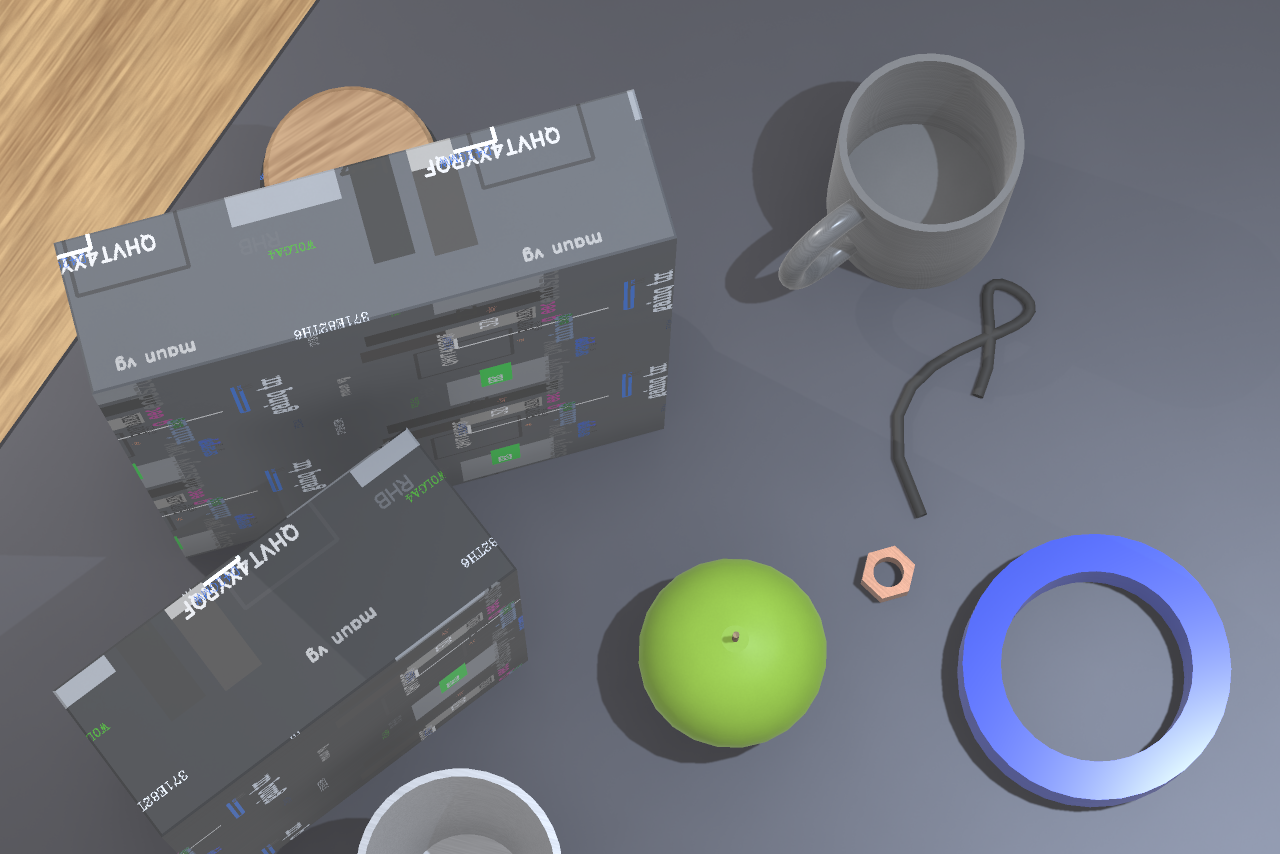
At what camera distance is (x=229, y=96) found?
250.1 cm

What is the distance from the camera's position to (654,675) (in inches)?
59.99

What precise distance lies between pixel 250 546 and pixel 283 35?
1175mm

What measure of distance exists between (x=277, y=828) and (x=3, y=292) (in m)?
1.025

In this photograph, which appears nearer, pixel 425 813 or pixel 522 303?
pixel 522 303

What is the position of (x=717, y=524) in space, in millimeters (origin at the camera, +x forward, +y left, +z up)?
(1588, -31, -39)

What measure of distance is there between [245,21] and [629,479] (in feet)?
3.258

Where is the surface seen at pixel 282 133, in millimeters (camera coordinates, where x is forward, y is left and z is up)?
(1501, 137, 112)

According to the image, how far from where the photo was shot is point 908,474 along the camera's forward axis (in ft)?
5.212

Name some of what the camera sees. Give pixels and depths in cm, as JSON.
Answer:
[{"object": "nut", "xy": [894, 558], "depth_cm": 157.6}]

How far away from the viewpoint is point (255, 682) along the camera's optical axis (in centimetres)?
136.5

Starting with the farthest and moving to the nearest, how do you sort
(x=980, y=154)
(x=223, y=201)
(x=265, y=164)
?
(x=980, y=154)
(x=265, y=164)
(x=223, y=201)

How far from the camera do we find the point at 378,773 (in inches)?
61.56

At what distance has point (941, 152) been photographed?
63.71 inches

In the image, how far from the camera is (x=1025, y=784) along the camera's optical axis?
61.29 inches

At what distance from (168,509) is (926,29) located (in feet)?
1.264

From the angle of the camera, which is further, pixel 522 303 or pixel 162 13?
pixel 162 13

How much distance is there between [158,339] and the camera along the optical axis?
1.296 meters
